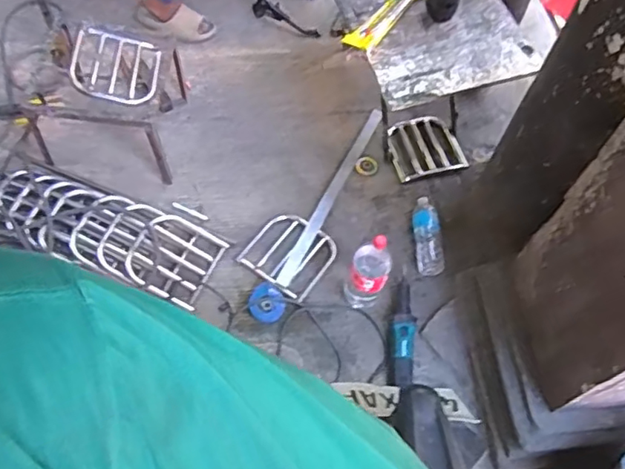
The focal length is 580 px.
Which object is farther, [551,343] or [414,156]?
[414,156]

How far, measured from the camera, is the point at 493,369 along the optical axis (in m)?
1.549

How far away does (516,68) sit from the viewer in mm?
1601

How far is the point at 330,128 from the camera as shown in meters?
2.056

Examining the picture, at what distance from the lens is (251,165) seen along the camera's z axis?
1.941m

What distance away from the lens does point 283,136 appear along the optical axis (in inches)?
79.13

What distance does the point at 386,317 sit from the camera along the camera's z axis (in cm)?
170.3

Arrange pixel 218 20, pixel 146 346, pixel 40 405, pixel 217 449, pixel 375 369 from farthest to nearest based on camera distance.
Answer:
1. pixel 218 20
2. pixel 375 369
3. pixel 217 449
4. pixel 146 346
5. pixel 40 405

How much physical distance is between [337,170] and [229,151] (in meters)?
0.369

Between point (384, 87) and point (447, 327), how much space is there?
0.708 metres

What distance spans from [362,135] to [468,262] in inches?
23.50

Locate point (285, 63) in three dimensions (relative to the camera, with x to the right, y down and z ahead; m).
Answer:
(-0.103, -0.650, 2.194)

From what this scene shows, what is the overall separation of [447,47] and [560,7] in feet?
1.031

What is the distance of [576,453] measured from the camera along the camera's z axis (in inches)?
58.09

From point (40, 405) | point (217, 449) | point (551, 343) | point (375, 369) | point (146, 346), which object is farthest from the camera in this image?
point (375, 369)

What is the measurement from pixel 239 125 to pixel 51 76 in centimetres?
62.6

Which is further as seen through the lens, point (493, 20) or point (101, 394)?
point (493, 20)

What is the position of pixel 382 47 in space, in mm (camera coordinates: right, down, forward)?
(198, -528, 1627)

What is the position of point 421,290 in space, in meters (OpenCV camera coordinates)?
(0.337, 0.173, 1.777)

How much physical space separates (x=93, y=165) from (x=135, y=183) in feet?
0.504

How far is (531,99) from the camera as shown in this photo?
55.99 inches

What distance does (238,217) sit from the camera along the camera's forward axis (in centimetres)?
185.1

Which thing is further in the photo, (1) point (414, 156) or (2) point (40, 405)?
(1) point (414, 156)
